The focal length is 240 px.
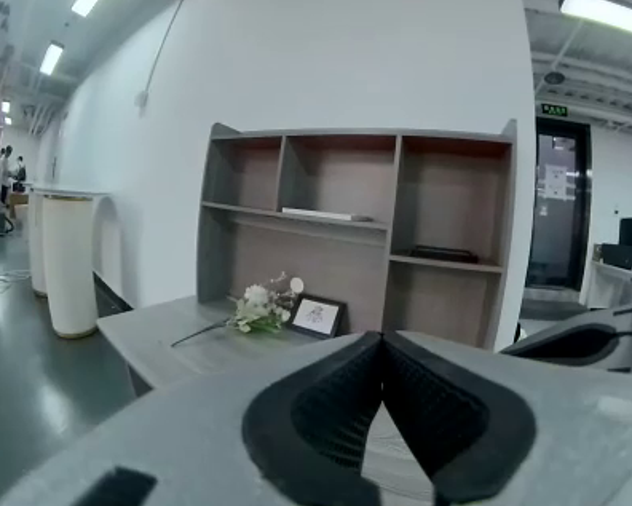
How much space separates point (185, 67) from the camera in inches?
40.01

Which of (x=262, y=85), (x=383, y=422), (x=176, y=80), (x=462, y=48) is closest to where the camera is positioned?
(x=383, y=422)

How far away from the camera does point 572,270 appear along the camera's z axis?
215.0cm

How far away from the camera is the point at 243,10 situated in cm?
82.4

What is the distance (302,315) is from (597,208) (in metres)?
3.940

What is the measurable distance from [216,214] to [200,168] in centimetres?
29.2

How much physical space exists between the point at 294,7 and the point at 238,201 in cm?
81.7

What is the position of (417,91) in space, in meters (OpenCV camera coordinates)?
(0.266, -0.453, 0.538)

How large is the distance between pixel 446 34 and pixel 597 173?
361.4 centimetres

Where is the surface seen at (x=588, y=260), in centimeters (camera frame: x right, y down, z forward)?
(355.8, 27.2, 195.5)

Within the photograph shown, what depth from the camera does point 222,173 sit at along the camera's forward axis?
81.0cm

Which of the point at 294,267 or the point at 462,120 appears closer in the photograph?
the point at 462,120

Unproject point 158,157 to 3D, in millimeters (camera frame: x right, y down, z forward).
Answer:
(-825, -451, 1129)

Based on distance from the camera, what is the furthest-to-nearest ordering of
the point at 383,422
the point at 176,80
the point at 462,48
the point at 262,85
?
the point at 176,80 → the point at 262,85 → the point at 462,48 → the point at 383,422

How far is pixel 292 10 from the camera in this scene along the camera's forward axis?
0.700 meters

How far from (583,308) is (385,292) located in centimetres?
365.1

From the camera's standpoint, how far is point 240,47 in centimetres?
83.4

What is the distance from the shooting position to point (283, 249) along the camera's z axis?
0.793 metres

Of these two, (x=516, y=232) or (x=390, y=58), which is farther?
(x=390, y=58)

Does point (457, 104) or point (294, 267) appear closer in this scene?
point (457, 104)

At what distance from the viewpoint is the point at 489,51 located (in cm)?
41.8

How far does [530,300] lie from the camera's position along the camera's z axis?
7.779 ft

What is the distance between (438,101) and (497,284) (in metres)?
0.509
